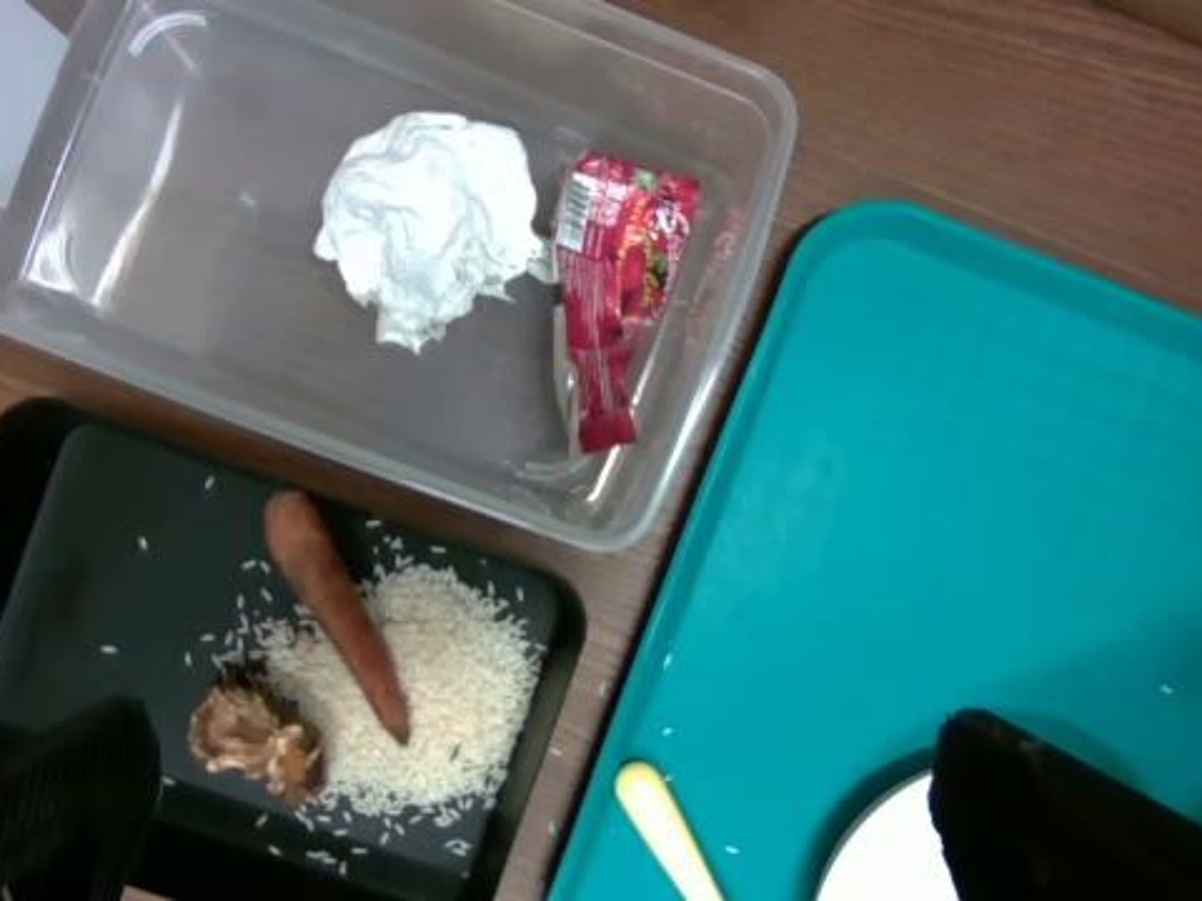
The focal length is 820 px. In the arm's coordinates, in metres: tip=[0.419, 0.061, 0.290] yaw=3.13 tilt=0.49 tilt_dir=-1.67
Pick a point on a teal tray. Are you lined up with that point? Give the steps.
Teal tray: at (1022, 511)
Where the gripper would land: (517, 542)
Error right in the picture ≈ 0.248 m
Error up in the picture ≈ 0.017 m
Picture right, in the arm's axes = (cos(yaw), sin(yaw)) = (cos(3.13), sin(3.13)) = (-1.000, 0.012)
Picture up, in the arm's axes = (-sin(yaw), cos(yaw)) = (-0.012, -1.000)
Move = error right × picture right + error up × picture up = 0.248 × (-1.000, 0.012) + 0.017 × (-0.012, -1.000) = (-0.248, -0.014) m
New position = tip + move = (0.419, 0.061) + (-0.248, -0.014) = (0.171, 0.047) m
Distance to move = √((-0.248)² + (-0.014)²) = 0.248 m
Lined up (within 0.02 m)? 0.248 ≥ 0.02, so no
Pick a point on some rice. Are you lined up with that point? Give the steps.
Rice: at (459, 649)
Where the gripper would land: (517, 542)
Error right in the picture ≈ -0.027 m
Error up in the picture ≈ -0.050 m
Picture right, in the arm's axes = (cos(yaw), sin(yaw)) = (cos(3.13), sin(3.13)) = (-1.000, 0.012)
Picture up, in the arm's axes = (-sin(yaw), cos(yaw)) = (-0.012, -1.000)
Move = error right × picture right + error up × picture up = -0.027 × (-1.000, 0.012) + (-0.050) × (-0.012, -1.000) = (0.028, 0.050) m
New position = tip + move = (0.419, 0.061) + (0.028, 0.050) = (0.447, 0.111) m
Distance to move = √(0.028² + 0.050²) = 0.057 m
Lined up (within 0.02 m)? 0.057 ≥ 0.02, so no
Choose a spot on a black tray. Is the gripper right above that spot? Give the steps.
Black tray: at (53, 589)
Where the gripper would land: (517, 542)
Error right in the picture ≈ -0.219 m
Error up in the picture ≈ -0.024 m
Picture right, in the arm's axes = (cos(yaw), sin(yaw)) = (cos(3.13), sin(3.13)) = (-1.000, 0.012)
Picture up, in the arm's axes = (-sin(yaw), cos(yaw)) = (-0.012, -1.000)
Move = error right × picture right + error up × picture up = -0.219 × (-1.000, 0.012) + (-0.024) × (-0.012, -1.000) = (0.219, 0.021) m
New position = tip + move = (0.419, 0.061) + (0.219, 0.021) = (0.638, 0.082) m
Distance to move = √(0.219² + 0.021²) = 0.220 m
Lined up (within 0.02 m)? 0.220 ≥ 0.02, so no
